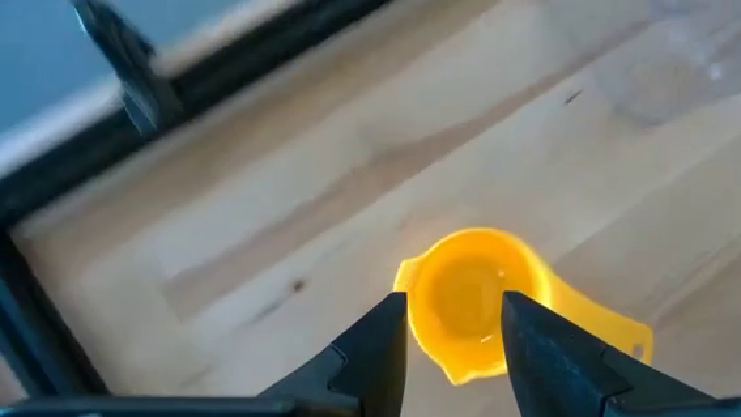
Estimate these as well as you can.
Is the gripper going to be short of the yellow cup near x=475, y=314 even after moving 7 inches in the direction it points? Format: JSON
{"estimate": false}
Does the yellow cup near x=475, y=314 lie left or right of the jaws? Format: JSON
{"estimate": "right"}
